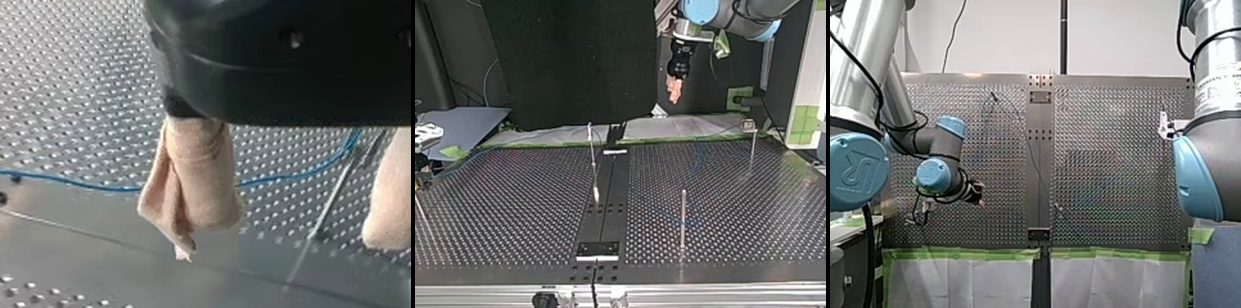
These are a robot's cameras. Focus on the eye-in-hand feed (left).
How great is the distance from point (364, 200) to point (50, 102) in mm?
386

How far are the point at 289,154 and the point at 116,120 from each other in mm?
214

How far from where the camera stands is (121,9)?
87.3cm

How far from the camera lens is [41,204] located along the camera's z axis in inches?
21.05

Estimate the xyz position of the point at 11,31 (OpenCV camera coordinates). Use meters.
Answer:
(-0.249, -0.159, 0.753)

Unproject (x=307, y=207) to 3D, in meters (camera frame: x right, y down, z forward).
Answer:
(0.116, 0.061, 0.610)

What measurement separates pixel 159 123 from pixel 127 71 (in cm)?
11.0

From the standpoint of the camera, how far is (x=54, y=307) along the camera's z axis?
453 millimetres

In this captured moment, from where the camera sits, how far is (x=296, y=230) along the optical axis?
577 millimetres

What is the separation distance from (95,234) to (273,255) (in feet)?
0.570

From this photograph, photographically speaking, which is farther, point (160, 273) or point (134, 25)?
point (134, 25)

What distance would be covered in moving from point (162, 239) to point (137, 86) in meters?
0.261

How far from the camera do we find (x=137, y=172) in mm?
597

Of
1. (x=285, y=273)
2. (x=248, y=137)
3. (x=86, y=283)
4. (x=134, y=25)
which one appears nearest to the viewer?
(x=86, y=283)

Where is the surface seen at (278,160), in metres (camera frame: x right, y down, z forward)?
(0.090, 0.009, 0.666)

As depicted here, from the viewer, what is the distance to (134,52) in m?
0.785

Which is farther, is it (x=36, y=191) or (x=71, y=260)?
(x=36, y=191)

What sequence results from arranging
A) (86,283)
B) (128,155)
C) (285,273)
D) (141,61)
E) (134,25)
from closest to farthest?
(86,283)
(285,273)
(128,155)
(141,61)
(134,25)

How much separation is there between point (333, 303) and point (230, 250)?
114 millimetres

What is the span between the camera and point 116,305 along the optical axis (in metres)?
0.464

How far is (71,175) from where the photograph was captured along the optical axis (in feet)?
1.880

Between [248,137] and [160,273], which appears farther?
[248,137]

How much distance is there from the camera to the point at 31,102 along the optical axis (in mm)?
649
